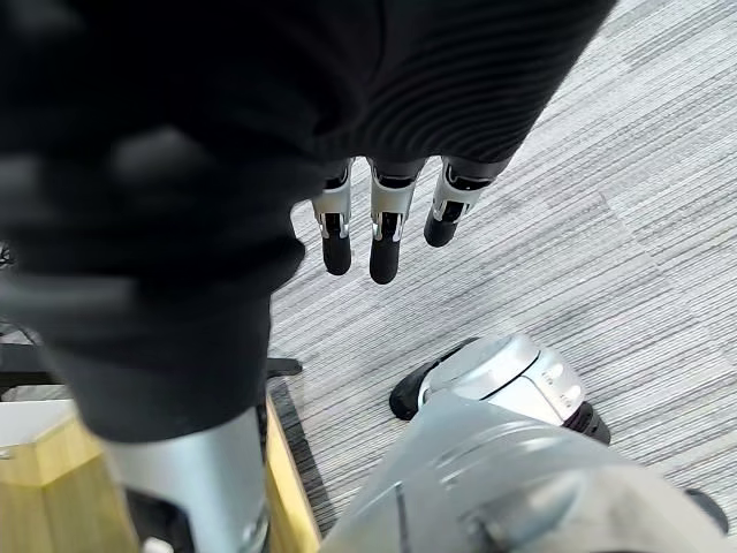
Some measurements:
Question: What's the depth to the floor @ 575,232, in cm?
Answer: 49.7cm

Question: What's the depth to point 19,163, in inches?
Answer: 1.4in

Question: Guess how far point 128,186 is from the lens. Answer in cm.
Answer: 3.9cm

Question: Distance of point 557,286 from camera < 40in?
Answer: yes

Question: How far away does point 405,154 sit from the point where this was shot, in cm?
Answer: 8.1cm

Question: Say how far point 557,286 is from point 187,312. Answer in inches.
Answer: 21.4in

